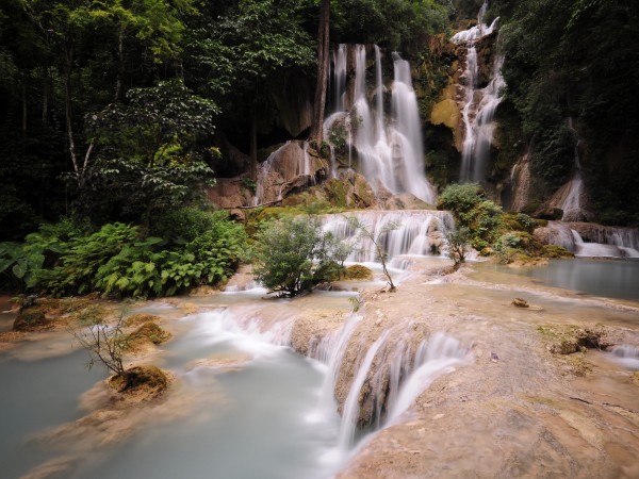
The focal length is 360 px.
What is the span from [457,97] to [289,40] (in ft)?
40.7

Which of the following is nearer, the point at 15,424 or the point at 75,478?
the point at 75,478

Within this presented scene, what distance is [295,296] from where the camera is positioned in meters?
7.80

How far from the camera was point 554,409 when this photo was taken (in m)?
2.24

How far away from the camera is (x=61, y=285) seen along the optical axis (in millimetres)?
9114

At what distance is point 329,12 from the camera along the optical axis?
19803mm

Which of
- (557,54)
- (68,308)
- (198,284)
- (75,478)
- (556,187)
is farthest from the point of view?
(556,187)

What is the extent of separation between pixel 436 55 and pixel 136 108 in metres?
21.8

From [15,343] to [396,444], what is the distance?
650 cm

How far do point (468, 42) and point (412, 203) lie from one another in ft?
44.7

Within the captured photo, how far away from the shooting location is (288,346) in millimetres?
5513

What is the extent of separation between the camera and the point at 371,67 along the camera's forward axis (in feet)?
76.3

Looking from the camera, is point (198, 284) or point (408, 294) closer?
point (408, 294)

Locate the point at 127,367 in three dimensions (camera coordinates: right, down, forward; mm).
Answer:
(-2499, 1682, 4831)

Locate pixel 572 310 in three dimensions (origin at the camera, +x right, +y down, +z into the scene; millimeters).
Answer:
(3525, 988, 4768)

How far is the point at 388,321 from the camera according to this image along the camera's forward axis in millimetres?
4096

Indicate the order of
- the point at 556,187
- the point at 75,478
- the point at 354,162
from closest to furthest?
1. the point at 75,478
2. the point at 556,187
3. the point at 354,162

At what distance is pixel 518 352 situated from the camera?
3.05 metres

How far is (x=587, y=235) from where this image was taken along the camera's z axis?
13.1 meters

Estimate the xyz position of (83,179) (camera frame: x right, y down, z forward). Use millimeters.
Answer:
(-6292, -1609, 9977)

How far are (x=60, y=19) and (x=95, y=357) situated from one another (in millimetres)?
10948

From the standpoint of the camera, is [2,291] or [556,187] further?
[556,187]

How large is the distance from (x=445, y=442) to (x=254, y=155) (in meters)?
18.3
